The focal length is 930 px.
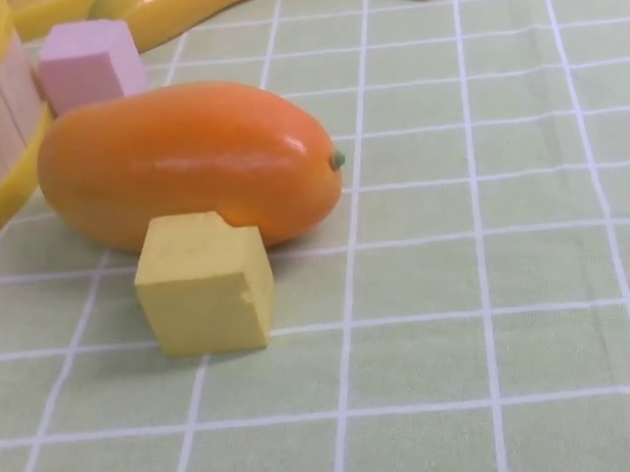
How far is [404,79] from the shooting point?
1.398ft

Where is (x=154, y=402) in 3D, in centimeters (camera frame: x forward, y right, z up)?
(29.8, -5.0, -5.3)

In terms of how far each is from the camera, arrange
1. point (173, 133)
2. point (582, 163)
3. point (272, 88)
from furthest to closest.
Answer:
1. point (272, 88)
2. point (582, 163)
3. point (173, 133)

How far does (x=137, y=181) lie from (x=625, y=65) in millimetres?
216

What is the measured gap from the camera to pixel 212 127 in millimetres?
317

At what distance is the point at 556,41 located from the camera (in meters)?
0.428

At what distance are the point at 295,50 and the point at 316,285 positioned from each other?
0.578ft

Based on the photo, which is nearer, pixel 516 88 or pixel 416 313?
pixel 416 313

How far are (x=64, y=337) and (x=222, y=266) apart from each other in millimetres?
76

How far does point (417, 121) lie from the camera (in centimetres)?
39.7

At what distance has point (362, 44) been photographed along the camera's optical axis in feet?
1.499

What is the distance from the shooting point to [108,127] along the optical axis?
13.14 inches

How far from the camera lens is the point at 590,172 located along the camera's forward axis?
34.6 centimetres

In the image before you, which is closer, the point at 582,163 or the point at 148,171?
the point at 148,171

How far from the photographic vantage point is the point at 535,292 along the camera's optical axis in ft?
0.991

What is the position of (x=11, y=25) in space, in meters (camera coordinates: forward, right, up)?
(0.405, -0.123, 0.086)

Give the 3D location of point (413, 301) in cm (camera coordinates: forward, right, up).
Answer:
(31.0, 3.3, -2.2)

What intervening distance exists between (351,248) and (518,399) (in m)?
0.095

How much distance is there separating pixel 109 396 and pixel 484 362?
0.393 ft

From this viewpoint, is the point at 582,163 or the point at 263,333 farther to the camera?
the point at 582,163

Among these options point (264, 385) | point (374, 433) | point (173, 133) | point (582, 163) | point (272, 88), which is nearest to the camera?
point (374, 433)

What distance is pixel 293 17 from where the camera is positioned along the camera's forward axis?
0.493 metres

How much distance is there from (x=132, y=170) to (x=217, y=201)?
0.032m
